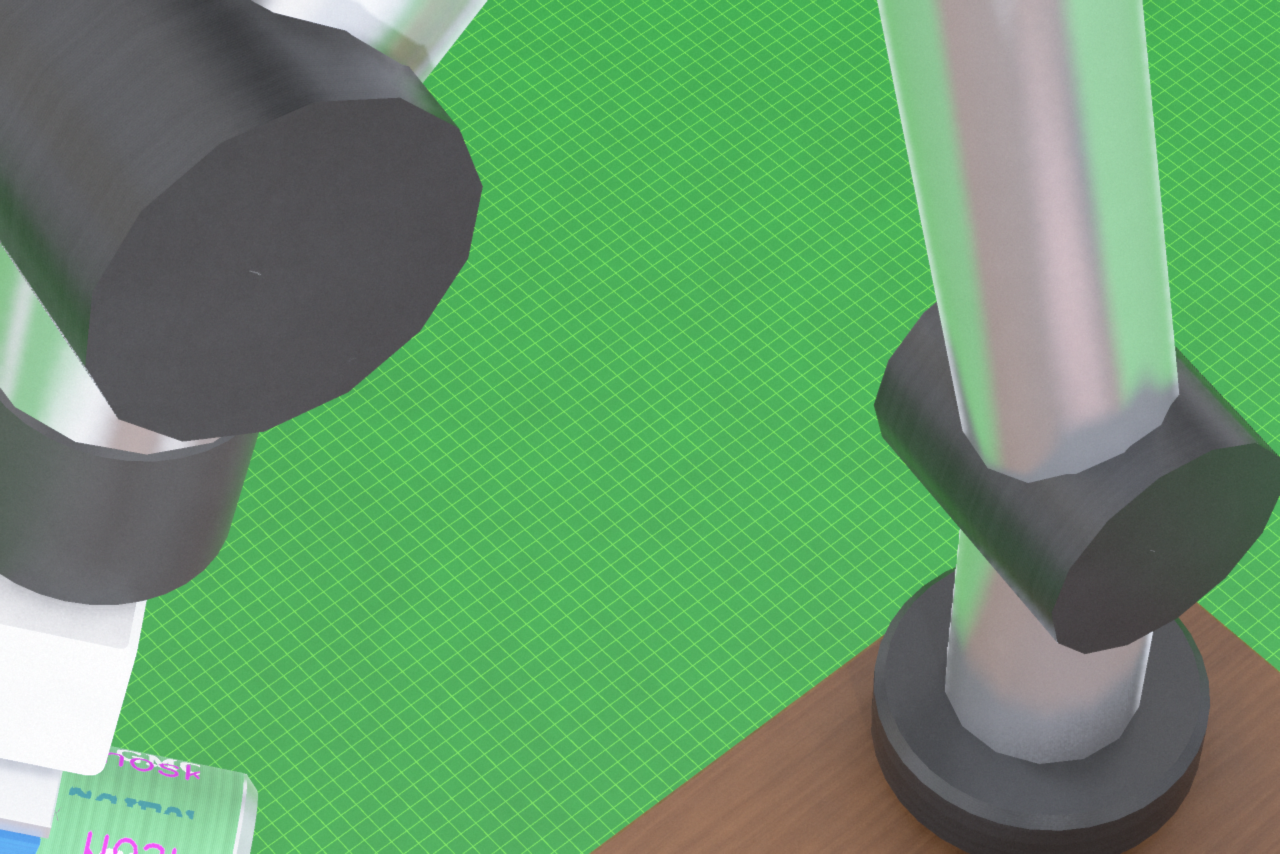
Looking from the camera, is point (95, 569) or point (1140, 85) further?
point (1140, 85)

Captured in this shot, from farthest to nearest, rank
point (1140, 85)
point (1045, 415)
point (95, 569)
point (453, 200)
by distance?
1. point (1045, 415)
2. point (1140, 85)
3. point (95, 569)
4. point (453, 200)

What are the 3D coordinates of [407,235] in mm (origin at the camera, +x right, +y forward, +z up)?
(-50, 725, 41)

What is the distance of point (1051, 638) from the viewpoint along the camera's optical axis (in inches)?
45.72

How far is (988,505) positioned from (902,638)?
16.2 cm

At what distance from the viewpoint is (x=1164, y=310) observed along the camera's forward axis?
1.044 metres

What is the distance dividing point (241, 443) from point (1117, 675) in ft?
1.599

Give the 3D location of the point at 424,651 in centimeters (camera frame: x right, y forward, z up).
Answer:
(-14.2, 221.2, -14.8)

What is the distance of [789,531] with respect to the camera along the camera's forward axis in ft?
7.444

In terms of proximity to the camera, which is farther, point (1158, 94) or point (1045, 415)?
point (1158, 94)

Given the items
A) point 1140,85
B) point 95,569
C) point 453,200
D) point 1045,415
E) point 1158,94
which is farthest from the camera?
point 1158,94

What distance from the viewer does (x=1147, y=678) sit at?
1.245m

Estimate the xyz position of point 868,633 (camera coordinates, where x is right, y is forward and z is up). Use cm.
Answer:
(15.1, 221.6, -13.6)

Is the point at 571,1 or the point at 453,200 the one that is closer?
the point at 453,200

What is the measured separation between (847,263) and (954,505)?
4.263ft

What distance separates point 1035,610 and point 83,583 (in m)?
0.406

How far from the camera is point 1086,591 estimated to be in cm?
109.5

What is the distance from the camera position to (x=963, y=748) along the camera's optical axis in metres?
1.227

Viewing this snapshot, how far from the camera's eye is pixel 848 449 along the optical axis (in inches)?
91.02

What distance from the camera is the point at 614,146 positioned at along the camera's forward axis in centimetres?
249.1

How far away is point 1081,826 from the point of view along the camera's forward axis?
3.971 feet

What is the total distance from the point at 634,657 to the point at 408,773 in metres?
0.170
